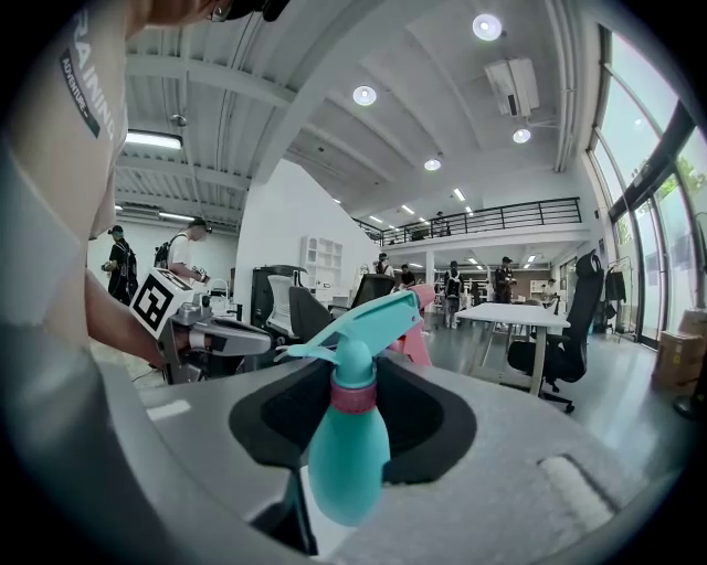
How far does point (307, 193) lie from the point of view of this shot? Its depth is about 3.44 m.
How far is point (327, 172) from me, looking through this camera? About 6.23 m from the camera.
Taking depth into account, what's the distance between point (225, 204) and point (307, 193)? The distance is about 1.96 m.
Could you work out the distance between point (365, 241) and point (327, 172)? Somewhere around 3.94 m.
Distance from camera: which is greater, point (411, 208) or point (243, 305)? I think point (411, 208).
Point (365, 241) vs point (225, 204), which is nearer the lens? Point (225, 204), I think.
What's the distance to point (464, 233) from the camera position? Roughly 4.73 m.
Estimate, in the real 3D scene, the distance from point (464, 233) to point (411, 208). Close to 3.43 m.
